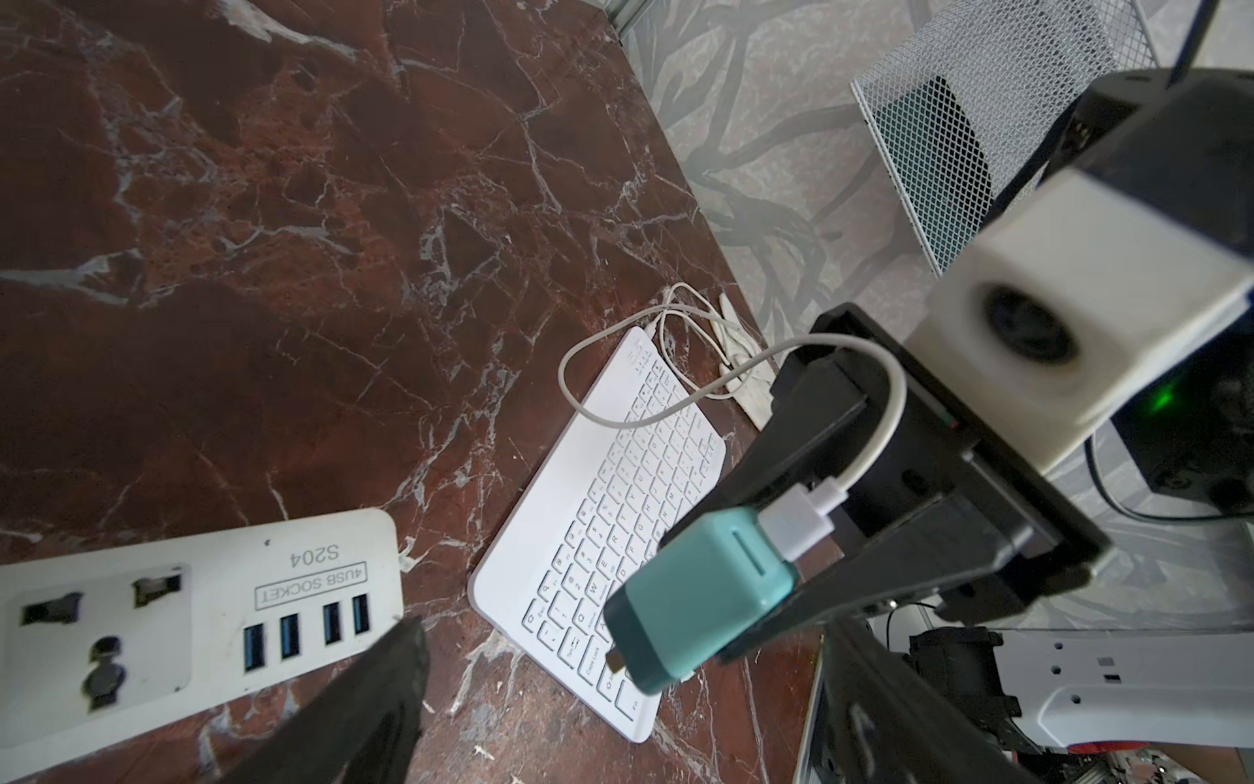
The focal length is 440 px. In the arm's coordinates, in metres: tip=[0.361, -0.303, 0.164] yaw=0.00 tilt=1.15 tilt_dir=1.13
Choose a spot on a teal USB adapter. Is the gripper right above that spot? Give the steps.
Teal USB adapter: at (720, 575)
Spot straight below the gripper: (382, 645)
Offset right in the image ≈ 0.025 m
Offset up in the image ≈ 0.014 m
Image right, in the arm's axes = (cos(yaw), sin(yaw)) = (cos(0.00), sin(0.00)) = (1.000, 0.000)
Image up, in the arm's axes = (-sin(yaw), cos(yaw)) = (0.000, 1.000)
Move = offset right × image right + offset up × image up = 0.025 × (1.000, 0.000) + 0.014 × (0.000, 1.000) = (0.025, 0.014) m
New position = tip + move = (0.361, -0.303) + (0.025, 0.014) = (0.386, -0.289) m
Length of the move = √(0.025² + 0.014²) = 0.029 m
Lined up (within 0.02 m)? 0.029 ≥ 0.02, so no
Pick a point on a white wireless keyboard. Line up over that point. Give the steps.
White wireless keyboard: at (616, 483)
Spot straight below the gripper: (382, 645)
Offset right in the image ≈ 0.135 m
Offset up in the image ≈ 0.098 m
Image right, in the arm's axes = (cos(yaw), sin(yaw)) = (cos(0.00), sin(0.00)) = (1.000, 0.000)
Image up, in the arm's axes = (-sin(yaw), cos(yaw)) = (0.000, 1.000)
Move = offset right × image right + offset up × image up = 0.135 × (1.000, 0.000) + 0.098 × (0.000, 1.000) = (0.135, 0.098) m
New position = tip + move = (0.361, -0.303) + (0.135, 0.098) = (0.496, -0.205) m
Length of the move = √(0.135² + 0.098²) = 0.167 m
Lined up before moving (within 0.02 m)? 0.167 ≥ 0.02, so no
